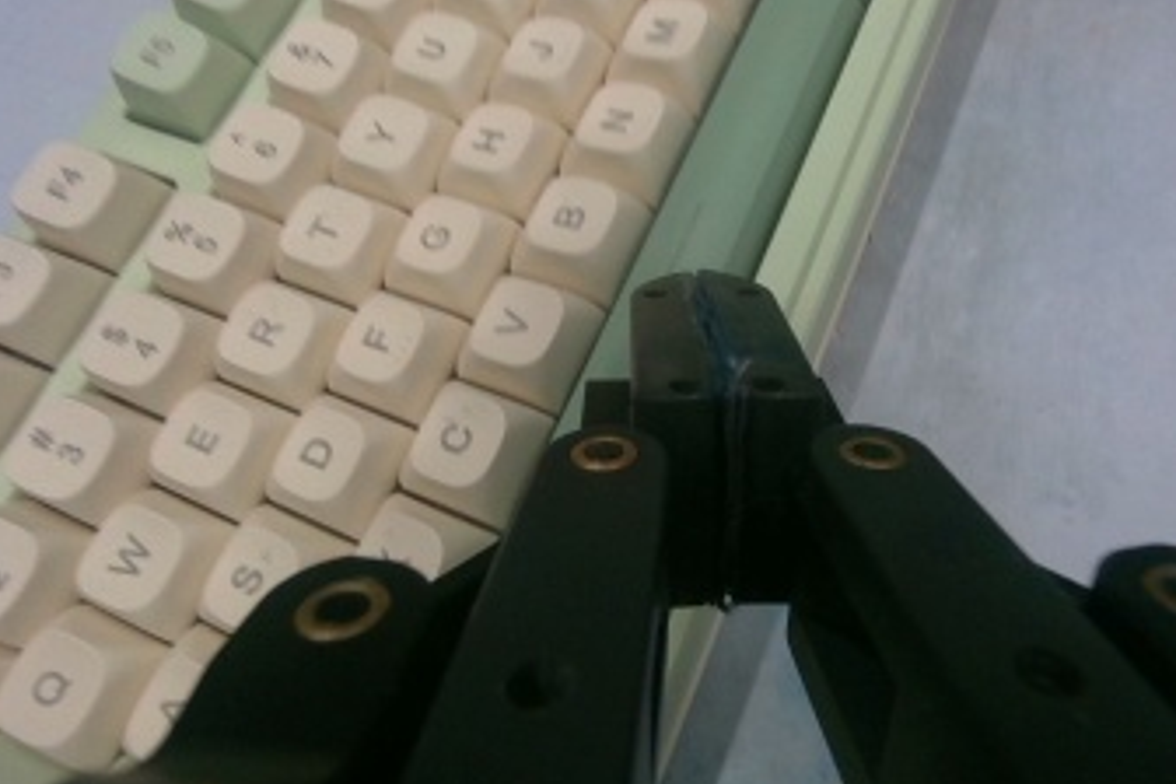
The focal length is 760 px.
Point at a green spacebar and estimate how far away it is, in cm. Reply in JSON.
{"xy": [743, 155], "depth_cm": 11.7}
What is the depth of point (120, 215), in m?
0.128
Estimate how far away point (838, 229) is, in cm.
11.9
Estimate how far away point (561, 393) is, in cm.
11.1
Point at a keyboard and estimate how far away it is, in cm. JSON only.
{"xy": [274, 337], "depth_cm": 11.7}
